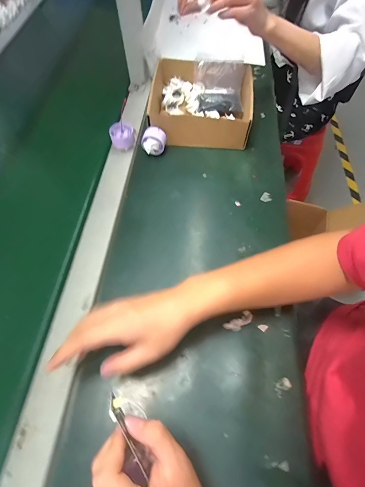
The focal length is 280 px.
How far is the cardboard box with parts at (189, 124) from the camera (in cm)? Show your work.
Edge pixels: (147, 104), (253, 104)
Real size ≈ 23.7 cm
Size in the image = 253 - 147 = 106 px
Distance from the camera = focal length × real size / size in the image = 280 × 23.7 / 106 = 62.6 cm
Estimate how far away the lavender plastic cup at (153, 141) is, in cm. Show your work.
Edge pixels: (154, 126), (154, 156)
Real size ≈ 6.1 cm
Size in the image = 156 - 126 = 30 px
Distance from the camera = focal length × real size / size in the image = 280 × 6.1 / 30 = 56.9 cm
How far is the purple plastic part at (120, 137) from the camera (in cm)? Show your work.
Edge pixels: (121, 121), (121, 151)
Real size ≈ 6.1 cm
Size in the image = 151 - 121 = 30 px
Distance from the camera = focal length × real size / size in the image = 280 × 6.1 / 30 = 56.9 cm
